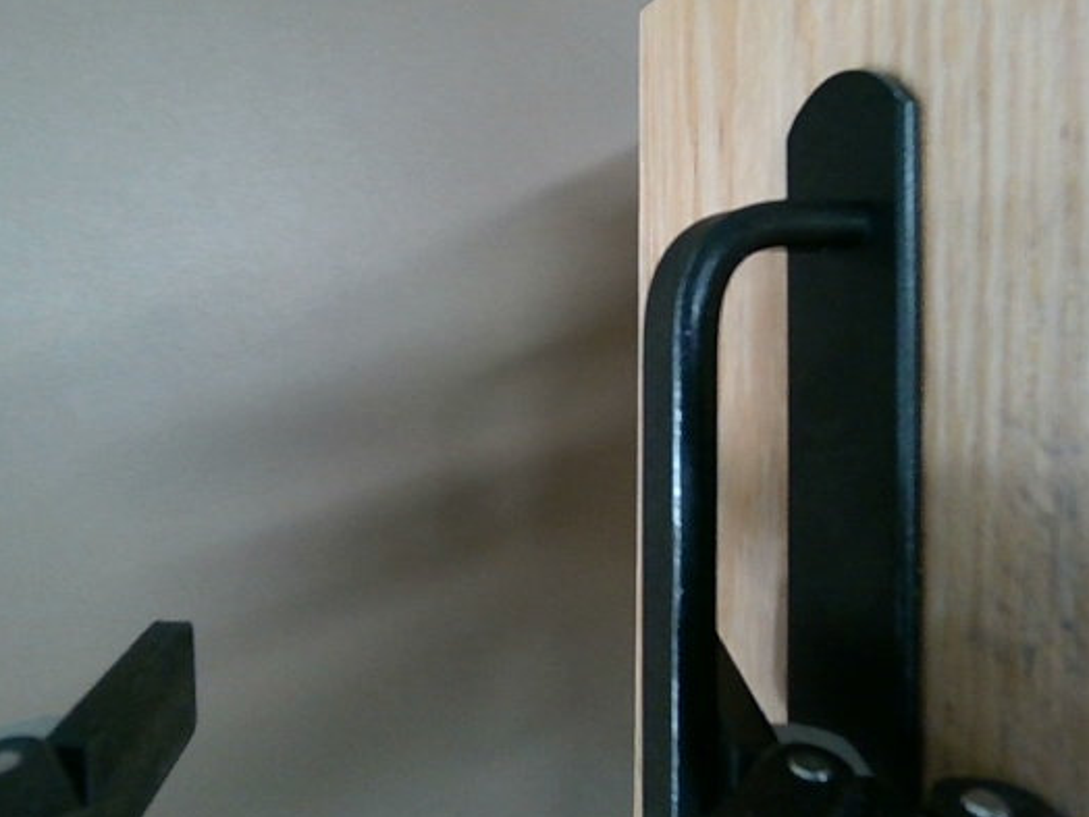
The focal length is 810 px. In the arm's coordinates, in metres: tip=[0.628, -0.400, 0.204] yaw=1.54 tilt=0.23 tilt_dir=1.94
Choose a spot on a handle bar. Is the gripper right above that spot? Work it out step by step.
Handle bar: pixel (676, 497)
Where the gripper would land: (357, 425)
Error right in the image ~ 0.027 m
Error up in the image ~ 0.034 m, ignoring height (the point only appears below the landing spot because of the viewpoint)
Image right, in the arm's axes = (cos(yaw), sin(yaw)) = (cos(1.54), sin(1.54)) = (0.031, 1.000)
Image up, in the arm's axes = (-sin(yaw), cos(yaw)) = (-1.000, 0.031)
Move = error right * image right + error up * image up = 0.027 * (0.031, 1.000) + 0.034 * (-1.000, 0.031) = (-0.033, 0.028) m
Target = tip + move = (0.628, -0.400) + (-0.033, 0.028) = (0.595, -0.372) m
Distance to move = sqrt((-0.033)**2 + 0.028**2) = 0.043 m
Lined up (within 0.02 m)? 0.043 >= 0.02, so no
